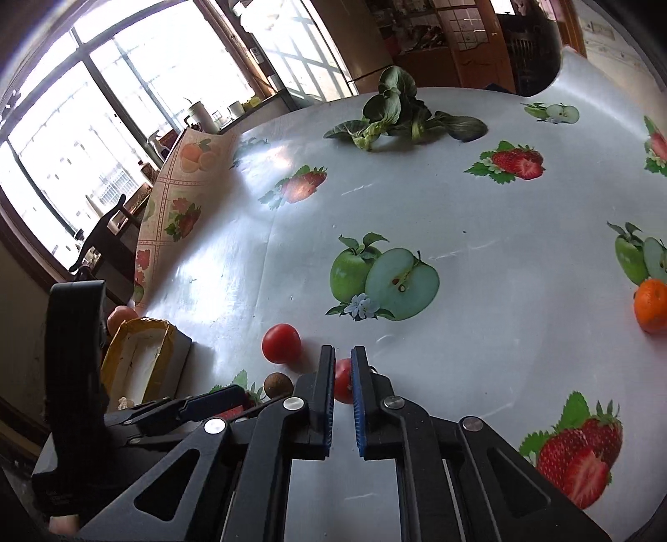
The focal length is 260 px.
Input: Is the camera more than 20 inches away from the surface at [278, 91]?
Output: yes
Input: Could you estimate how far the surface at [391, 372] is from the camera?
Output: 6 inches
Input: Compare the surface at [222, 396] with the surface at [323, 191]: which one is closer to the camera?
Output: the surface at [222, 396]
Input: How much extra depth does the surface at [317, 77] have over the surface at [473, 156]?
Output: 35 inches
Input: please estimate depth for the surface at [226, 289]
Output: 11 inches
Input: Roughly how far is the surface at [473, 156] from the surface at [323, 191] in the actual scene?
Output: 7 inches
